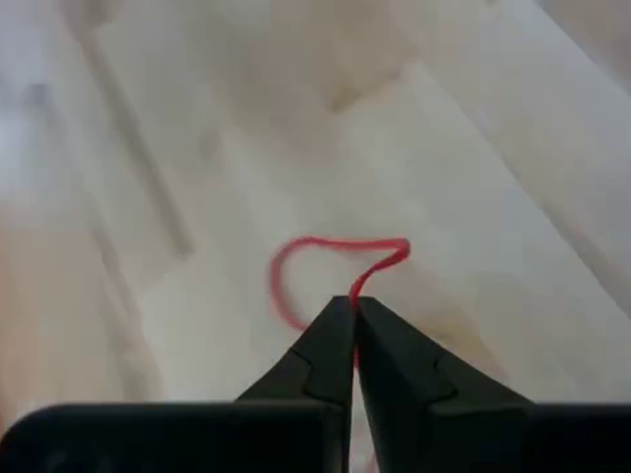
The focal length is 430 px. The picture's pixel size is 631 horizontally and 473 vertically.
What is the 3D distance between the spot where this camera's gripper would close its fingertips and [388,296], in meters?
0.061

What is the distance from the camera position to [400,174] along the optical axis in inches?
6.83

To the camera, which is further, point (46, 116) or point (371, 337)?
point (46, 116)

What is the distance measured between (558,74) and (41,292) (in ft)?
0.877

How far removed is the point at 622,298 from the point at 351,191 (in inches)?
4.08

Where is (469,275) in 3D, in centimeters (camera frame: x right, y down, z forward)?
(5.8, 1.4, 15.8)

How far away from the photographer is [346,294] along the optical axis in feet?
0.568

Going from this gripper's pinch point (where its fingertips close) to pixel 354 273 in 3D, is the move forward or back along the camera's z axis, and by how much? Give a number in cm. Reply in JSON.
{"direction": "forward", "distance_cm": 6.4}

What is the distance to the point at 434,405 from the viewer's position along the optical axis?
5.7cm

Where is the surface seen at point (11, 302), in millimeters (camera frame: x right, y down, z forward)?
(-171, 37, 237)

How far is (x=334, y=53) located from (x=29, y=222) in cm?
19.4

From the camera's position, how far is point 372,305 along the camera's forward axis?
0.099 meters

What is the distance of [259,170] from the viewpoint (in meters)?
0.196

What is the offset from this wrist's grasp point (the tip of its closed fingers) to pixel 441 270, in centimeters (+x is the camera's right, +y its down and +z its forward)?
(3.8, -0.7, 5.3)

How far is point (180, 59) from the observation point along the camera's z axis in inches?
8.77

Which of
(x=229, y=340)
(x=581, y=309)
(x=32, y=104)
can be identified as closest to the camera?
(x=581, y=309)

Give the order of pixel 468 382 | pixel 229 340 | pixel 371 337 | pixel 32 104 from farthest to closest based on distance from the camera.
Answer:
1. pixel 32 104
2. pixel 229 340
3. pixel 371 337
4. pixel 468 382

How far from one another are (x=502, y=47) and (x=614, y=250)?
0.087m

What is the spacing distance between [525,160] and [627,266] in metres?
0.049

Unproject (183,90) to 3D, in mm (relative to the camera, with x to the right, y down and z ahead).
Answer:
(-68, -75, 219)

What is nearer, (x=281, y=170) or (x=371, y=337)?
(x=371, y=337)

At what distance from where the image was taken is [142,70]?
0.231 meters

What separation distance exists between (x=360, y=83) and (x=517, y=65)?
62 mm

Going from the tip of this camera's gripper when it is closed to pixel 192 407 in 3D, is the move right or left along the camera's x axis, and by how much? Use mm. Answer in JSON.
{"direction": "left", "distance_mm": 20}

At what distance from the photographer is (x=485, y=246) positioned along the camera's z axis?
158 millimetres

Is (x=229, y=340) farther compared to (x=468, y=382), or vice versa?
(x=229, y=340)

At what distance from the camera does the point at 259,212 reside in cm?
19.3
